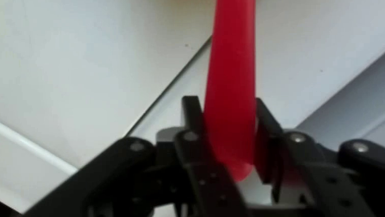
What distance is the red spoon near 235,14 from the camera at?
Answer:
roughly 145 mm
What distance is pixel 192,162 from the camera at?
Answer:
roughly 108 mm
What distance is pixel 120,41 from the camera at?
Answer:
roughly 240 mm
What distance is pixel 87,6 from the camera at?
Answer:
roughly 226 mm
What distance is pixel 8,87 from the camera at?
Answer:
roughly 268 mm
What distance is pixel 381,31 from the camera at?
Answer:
roughly 224 mm
